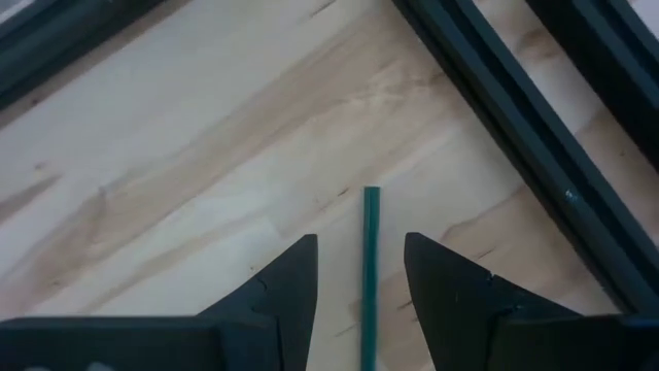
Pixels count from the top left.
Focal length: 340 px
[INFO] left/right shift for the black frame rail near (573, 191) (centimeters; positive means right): 9.9
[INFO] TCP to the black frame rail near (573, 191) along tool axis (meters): 0.045
